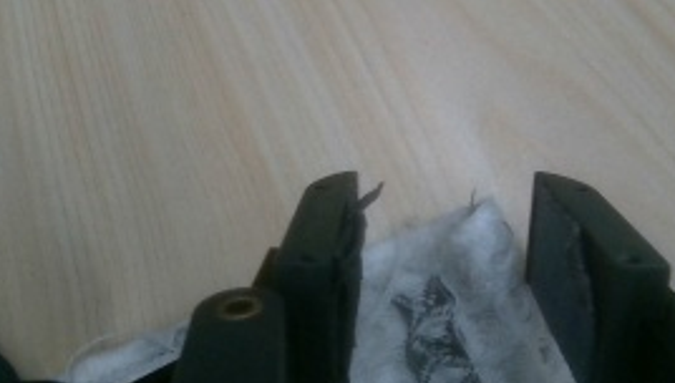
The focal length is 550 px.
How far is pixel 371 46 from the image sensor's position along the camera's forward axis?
0.464ft

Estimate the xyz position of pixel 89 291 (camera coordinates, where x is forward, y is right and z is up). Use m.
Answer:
(0.129, -0.055, -0.022)

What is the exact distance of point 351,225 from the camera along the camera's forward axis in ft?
0.283

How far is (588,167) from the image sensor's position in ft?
0.391

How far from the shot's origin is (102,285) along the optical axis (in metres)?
0.129

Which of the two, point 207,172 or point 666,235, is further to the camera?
point 207,172

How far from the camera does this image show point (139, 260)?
13.0 cm

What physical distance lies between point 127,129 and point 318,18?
5.7cm

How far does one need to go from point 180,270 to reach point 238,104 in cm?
4.3

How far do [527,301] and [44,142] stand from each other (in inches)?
4.89

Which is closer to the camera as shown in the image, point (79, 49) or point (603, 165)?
point (603, 165)

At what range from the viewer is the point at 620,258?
0.067 m

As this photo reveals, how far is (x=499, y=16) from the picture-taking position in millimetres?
139

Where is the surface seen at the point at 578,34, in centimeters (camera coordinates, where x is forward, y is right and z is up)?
(13.3, 6.1, 4.0)

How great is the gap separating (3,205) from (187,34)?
2.45 inches

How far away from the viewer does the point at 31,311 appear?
0.129 metres

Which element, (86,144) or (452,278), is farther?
(86,144)

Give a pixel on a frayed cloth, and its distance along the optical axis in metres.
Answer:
[442,331], 0.110 metres
